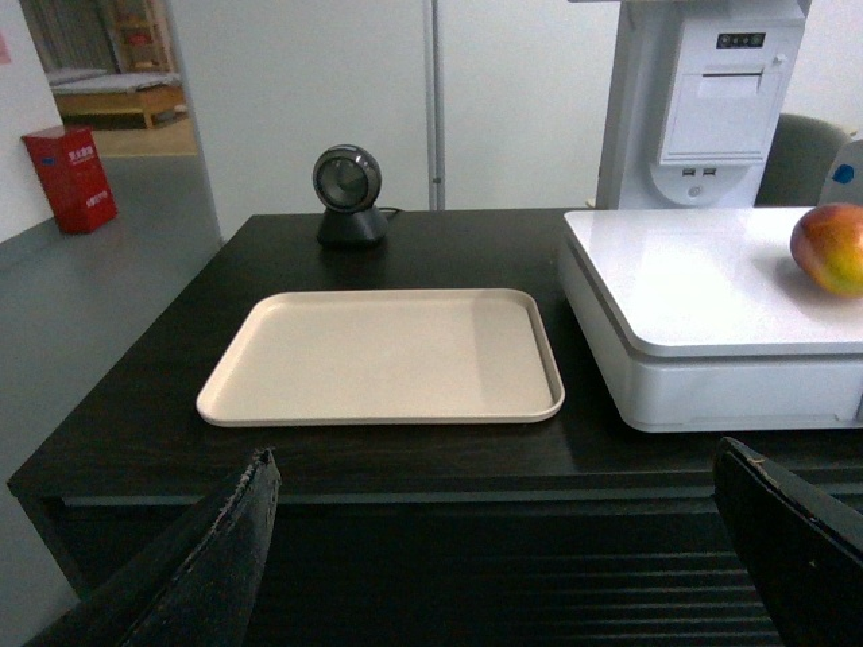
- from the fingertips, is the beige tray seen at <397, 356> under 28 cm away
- no
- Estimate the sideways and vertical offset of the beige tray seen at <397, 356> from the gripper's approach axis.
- 5.2 cm to the left, 20.7 cm down
